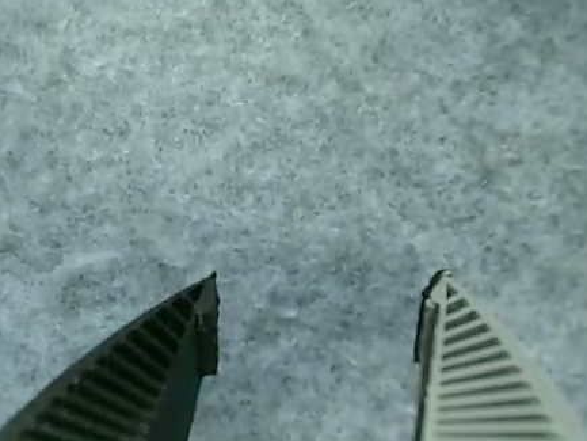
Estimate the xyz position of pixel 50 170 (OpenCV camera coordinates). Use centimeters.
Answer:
(-5.6, -1.2, 13.7)

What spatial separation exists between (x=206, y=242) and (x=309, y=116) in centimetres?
3.6

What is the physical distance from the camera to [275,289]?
0.434 feet

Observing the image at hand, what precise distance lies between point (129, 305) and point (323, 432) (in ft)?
0.161

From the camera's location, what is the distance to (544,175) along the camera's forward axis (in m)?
0.132

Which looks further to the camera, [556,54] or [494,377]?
[556,54]

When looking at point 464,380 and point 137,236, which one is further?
point 137,236

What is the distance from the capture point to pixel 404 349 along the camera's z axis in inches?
5.11

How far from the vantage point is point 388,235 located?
0.132 metres

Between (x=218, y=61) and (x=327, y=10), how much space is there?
27 mm

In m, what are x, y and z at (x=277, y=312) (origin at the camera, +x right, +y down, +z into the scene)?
(-0.004, 0.020, 0.132)

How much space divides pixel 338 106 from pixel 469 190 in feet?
0.108

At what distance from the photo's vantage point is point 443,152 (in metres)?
0.133

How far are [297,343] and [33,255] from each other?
0.206ft

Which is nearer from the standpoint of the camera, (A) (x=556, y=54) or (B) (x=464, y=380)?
(B) (x=464, y=380)

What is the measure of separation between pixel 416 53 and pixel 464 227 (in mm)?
39

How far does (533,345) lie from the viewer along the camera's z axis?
12.9 cm

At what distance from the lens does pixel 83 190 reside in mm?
136

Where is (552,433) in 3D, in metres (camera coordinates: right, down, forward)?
(0.037, 0.031, 0.095)

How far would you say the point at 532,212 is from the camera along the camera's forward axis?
13.1cm

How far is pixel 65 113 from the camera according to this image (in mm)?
138
